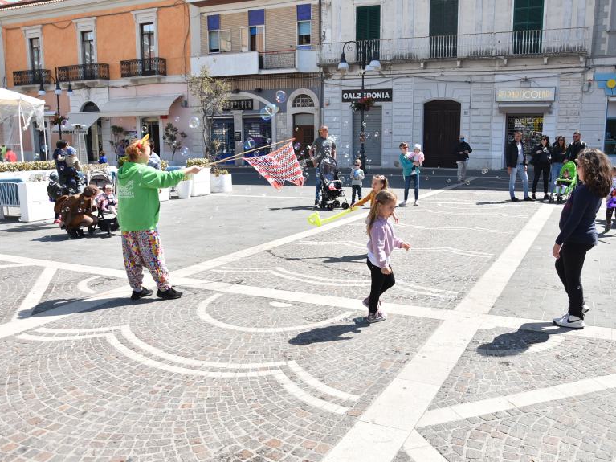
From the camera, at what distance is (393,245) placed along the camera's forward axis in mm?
5488

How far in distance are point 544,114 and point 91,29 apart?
2636cm

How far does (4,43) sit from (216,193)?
27945 mm

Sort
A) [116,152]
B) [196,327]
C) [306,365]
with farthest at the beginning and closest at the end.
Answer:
[116,152] > [196,327] > [306,365]

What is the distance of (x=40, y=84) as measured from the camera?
35552mm

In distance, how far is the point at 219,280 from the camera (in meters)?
7.18

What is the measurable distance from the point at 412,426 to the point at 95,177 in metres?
10.3

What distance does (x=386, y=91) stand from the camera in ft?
89.8

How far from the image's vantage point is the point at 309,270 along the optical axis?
766 centimetres

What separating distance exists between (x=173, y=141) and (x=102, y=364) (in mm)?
29710

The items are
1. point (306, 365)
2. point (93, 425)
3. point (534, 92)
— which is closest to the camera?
point (93, 425)

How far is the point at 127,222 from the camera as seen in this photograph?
20.3ft

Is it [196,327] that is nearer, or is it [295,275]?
[196,327]

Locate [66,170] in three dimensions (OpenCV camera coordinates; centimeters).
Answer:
(-497, -124, 1184)

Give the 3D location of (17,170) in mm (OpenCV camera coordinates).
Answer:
(-9111, -1888, 18066)

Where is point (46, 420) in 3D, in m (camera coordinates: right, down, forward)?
(-1.69, 1.22, 3.72)

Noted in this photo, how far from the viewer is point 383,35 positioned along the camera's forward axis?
1068 inches

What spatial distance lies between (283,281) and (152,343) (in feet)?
7.70

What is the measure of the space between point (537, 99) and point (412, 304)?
21448 millimetres

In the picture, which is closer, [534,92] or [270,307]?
[270,307]

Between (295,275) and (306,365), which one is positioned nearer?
(306,365)

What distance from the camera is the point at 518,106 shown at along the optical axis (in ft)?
81.9

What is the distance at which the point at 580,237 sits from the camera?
512 cm
